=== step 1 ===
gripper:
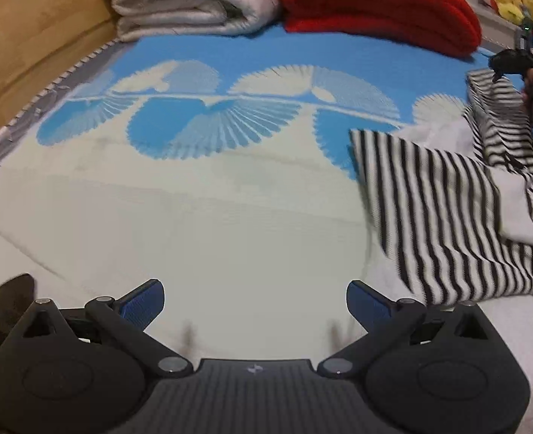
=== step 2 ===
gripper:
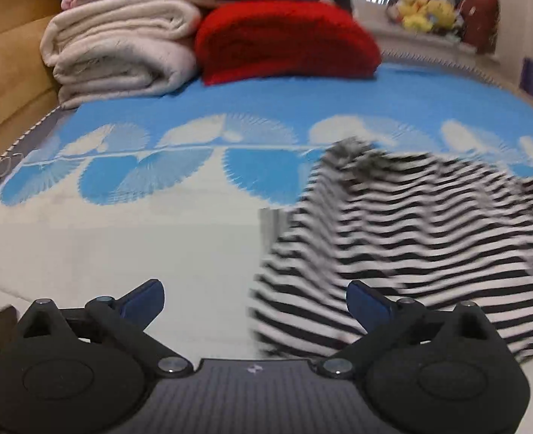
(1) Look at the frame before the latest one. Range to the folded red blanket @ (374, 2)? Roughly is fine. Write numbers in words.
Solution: twenty-one inches
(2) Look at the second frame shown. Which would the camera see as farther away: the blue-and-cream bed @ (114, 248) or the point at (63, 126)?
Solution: the point at (63, 126)
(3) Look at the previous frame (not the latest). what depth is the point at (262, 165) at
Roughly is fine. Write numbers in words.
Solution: thirteen inches
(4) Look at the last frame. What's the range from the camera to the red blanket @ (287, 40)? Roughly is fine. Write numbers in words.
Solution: twenty-eight inches
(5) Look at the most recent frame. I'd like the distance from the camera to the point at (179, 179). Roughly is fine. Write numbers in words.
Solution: seventeen inches
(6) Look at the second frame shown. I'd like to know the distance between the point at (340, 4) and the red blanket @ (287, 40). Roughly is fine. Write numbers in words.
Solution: fourteen inches
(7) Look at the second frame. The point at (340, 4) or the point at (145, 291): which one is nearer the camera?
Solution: the point at (145, 291)
